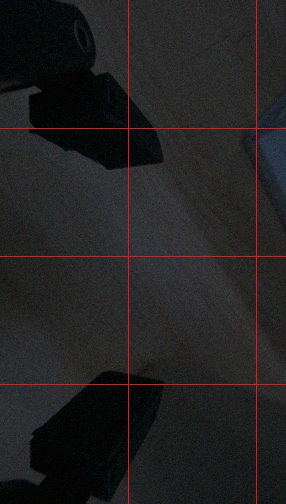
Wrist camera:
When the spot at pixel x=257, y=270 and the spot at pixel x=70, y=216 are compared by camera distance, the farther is the spot at pixel x=257, y=270.
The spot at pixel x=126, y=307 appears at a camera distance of 15.8 cm.
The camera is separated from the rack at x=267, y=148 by 21.8 cm.
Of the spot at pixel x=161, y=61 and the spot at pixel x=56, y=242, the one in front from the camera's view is the spot at pixel x=56, y=242.
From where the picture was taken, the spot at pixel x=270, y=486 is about 9.0 cm away.
